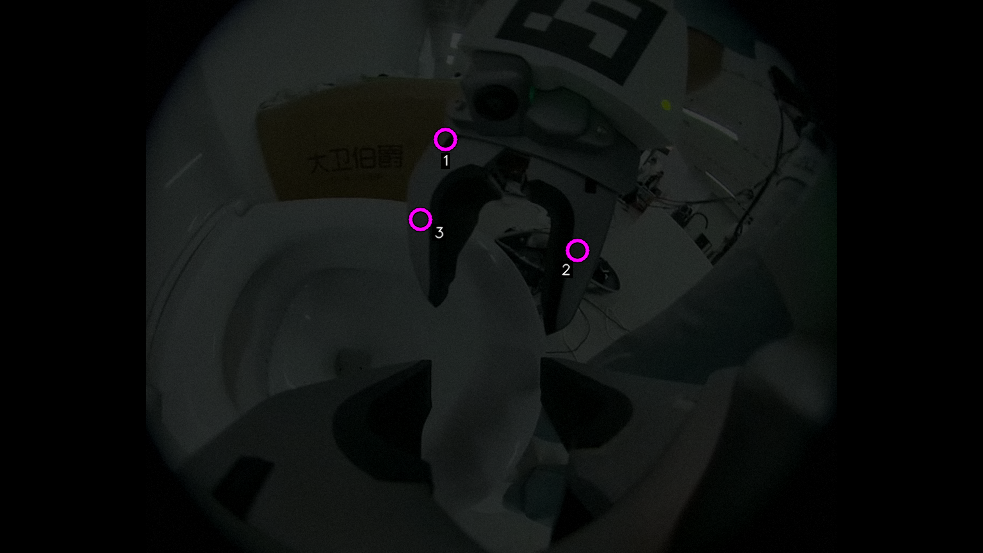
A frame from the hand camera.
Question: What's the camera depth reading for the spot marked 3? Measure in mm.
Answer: 83 mm

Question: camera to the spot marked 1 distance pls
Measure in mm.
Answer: 66 mm

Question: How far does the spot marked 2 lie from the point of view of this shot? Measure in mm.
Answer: 72 mm

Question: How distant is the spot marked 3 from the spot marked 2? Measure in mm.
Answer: 82 mm

